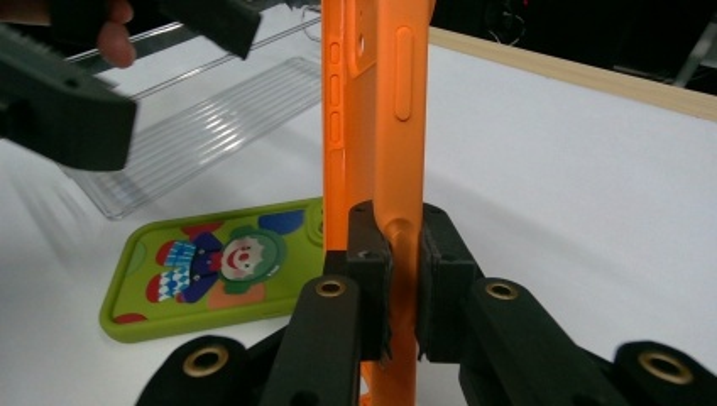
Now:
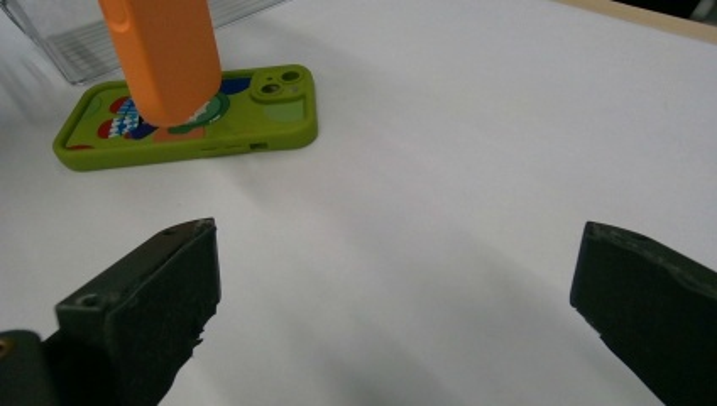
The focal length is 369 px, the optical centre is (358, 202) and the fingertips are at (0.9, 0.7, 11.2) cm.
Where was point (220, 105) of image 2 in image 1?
[277, 251]
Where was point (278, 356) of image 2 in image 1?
out of view
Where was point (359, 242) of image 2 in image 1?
out of view
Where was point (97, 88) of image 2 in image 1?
[139, 232]
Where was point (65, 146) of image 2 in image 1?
[111, 317]
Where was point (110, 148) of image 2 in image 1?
[163, 319]
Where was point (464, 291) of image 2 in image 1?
out of view
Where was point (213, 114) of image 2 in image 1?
[271, 264]
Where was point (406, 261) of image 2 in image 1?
out of view
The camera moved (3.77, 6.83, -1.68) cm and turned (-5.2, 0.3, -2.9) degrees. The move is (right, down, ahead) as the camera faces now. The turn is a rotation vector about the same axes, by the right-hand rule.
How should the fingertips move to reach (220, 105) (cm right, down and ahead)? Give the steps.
Same point in image 1: (277, 251)
Lens distortion: small
Corrected for the turn = (277, 251) rotated by (5.2, -0.3, 2.9) degrees = (274, 213)
Disparity in y = 213 - 105 = 108 px
Pixels from centre = 213 - 202 = 11 px
Depth = (focal length * move down - pixels from centre * move ahead) / disparity = (369 * 6.83 - 11 * (-1.68)) / 108 = (2520.27 - (-18.48)) / 108 = 2538.75 / 108 = 23.5 cm
Right of the camera = (x - centre x) * depth / focal length = (220 - 358) * 23.5 / 369 = -8.8 cm
Down from the camera = (y - centre y) * depth / focal length = (105 - 202) * 23.5 / 369 = -6.2 cm
From the fingertips = (right, down, depth) - fingertips = (-8.8, -6.2, 23.5) - (0.9, 0.7, 11.2) = (-9.7, -6.9, 12.3) cm
Between the fingers? no
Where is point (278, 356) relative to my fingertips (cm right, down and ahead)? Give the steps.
Same point in image 1: out of view, so can't triangulate
Depth: about 14.6 cm
Right of the camera = (x - centre x) * depth / focal length = (278 - 358) * 14.6 / 369 = -3.2 cm
Down from the camera = (y - centre y) * depth / focal length = (356 - 202) * 14.6 / 369 = 6.1 cm
From the fingertips = (right, down, depth) - fingertips = (-3.2, 6.1, 14.6) - (0.9, 0.7, 11.2) = (-4.1, 5.4, 3.4) cm
Between the fingers? no
